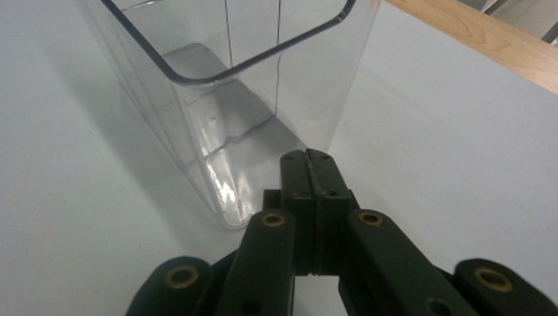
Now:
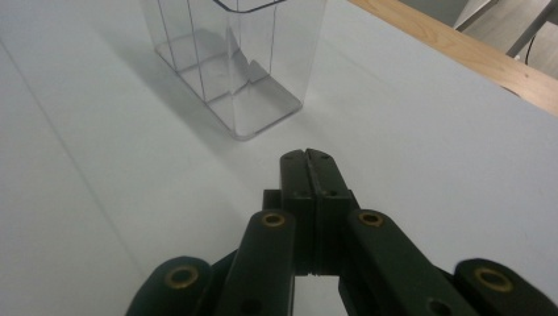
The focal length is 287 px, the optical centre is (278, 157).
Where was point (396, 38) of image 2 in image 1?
[435, 46]
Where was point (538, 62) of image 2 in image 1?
out of view
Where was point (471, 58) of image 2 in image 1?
[534, 64]
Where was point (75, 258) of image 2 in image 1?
out of view
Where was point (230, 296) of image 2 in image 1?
on the gripper
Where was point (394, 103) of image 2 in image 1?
[440, 145]
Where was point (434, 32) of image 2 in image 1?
[481, 30]
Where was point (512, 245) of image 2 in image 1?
out of view
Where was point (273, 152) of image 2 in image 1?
hidden
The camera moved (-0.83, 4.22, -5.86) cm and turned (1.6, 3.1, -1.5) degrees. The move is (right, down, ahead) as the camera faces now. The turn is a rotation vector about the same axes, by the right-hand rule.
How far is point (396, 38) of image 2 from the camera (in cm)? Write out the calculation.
Match in image 1: (435, 46)
Lens distortion: small
Without the rotation = (435, 46) rotated by (-1.6, -3.1, 1.5) degrees = (417, 62)
Shift in y = 62 - 38 = 24 px
Pixels from centre = 62 - 157 = -95 px
Depth = (focal length * move down - pixels from centre * move ahead) / shift = (287 * 4.22 - (-95) * (-5.86)) / 24 = (1211.14 - 556.7) / 24 = 654.44 / 24 = 27.3 cm
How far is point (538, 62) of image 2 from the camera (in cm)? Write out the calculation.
Match in image 1: out of view, so can't triangulate
Depth by eye: about 148.5 cm
